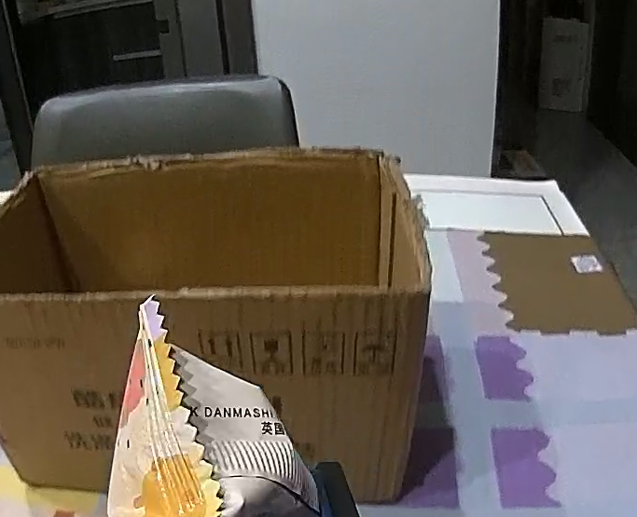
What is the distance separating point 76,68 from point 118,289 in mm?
3375

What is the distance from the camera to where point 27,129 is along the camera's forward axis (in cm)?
155.0

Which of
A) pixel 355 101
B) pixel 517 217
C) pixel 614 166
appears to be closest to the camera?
pixel 517 217

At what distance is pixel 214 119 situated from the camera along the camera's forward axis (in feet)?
2.335

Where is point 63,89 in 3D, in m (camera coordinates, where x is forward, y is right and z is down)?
(3.293, -1.569, -1.112)

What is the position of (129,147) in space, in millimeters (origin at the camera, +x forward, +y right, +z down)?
(721, -245, -150)

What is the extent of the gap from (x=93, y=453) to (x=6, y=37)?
5.065 ft

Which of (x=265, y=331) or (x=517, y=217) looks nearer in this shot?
(x=265, y=331)

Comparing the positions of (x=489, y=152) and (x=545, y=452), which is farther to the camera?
(x=489, y=152)

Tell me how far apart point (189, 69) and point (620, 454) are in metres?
1.524

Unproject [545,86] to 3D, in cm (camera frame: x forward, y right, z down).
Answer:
(321.8, 139.2, -106.6)

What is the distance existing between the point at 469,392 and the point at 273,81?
0.482 meters

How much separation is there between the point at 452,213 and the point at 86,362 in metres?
0.446

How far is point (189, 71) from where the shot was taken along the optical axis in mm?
1578

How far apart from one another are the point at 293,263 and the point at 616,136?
121.64 inches

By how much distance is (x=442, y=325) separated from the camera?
0.437 meters

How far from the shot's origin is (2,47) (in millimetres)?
1406

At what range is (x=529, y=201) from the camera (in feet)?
2.054

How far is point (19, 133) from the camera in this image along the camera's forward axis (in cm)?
154.8

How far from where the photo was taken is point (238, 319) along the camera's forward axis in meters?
0.224

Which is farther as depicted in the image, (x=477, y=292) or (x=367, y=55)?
(x=367, y=55)

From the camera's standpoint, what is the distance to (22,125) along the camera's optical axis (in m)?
1.537

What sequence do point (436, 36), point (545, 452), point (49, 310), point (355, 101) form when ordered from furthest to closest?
point (355, 101), point (436, 36), point (545, 452), point (49, 310)
